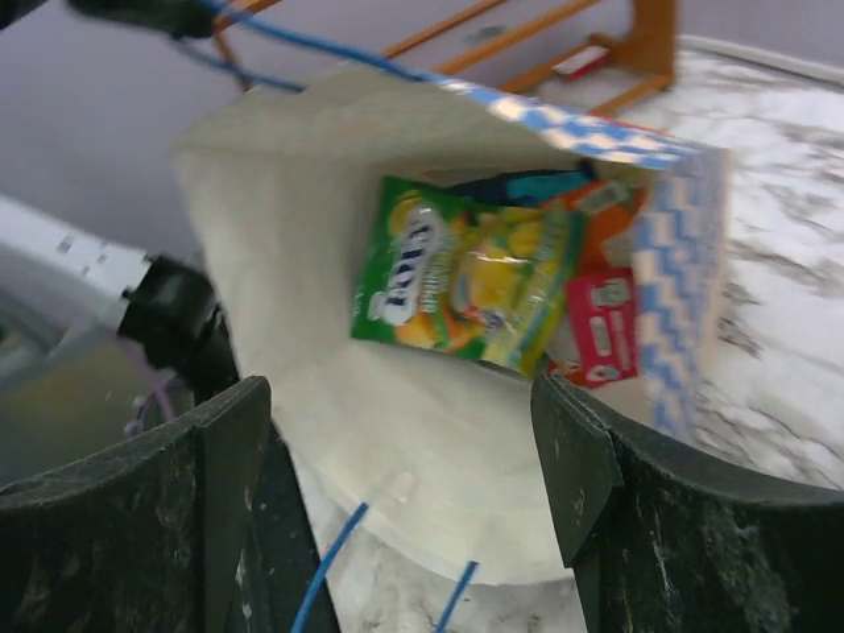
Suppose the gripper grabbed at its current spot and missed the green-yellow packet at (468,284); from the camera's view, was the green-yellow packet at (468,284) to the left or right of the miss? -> right
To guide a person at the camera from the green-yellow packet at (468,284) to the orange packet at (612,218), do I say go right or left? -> right
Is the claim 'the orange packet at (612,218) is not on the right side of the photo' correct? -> no
